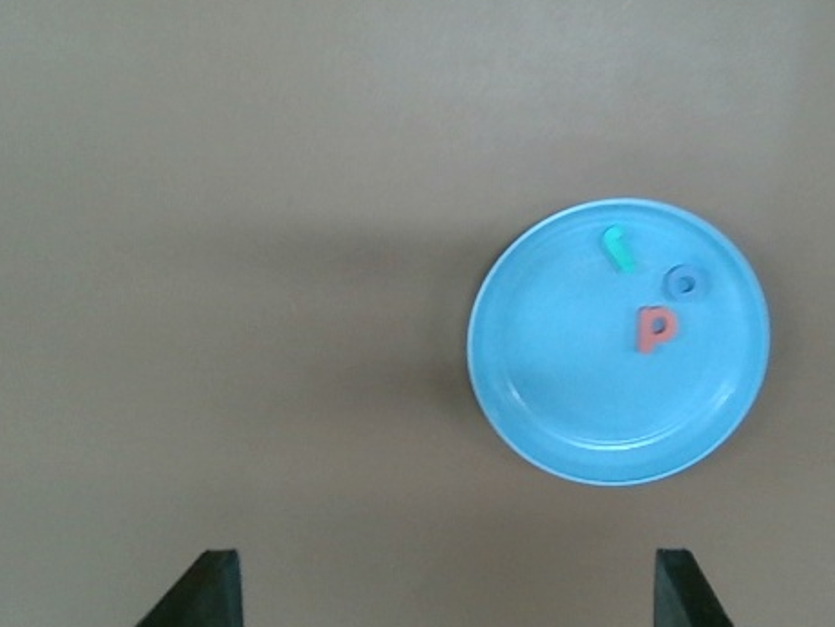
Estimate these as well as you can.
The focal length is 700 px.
1. Tell me if the tool tip is pointed at the blue plate seen at <535, 403> with no more than 3 centimeters of miss.
no
2. Suppose you drive the end effector forward by 57 centimeters. Would you still come up short of the blue plate seen at <535, 403>?
no
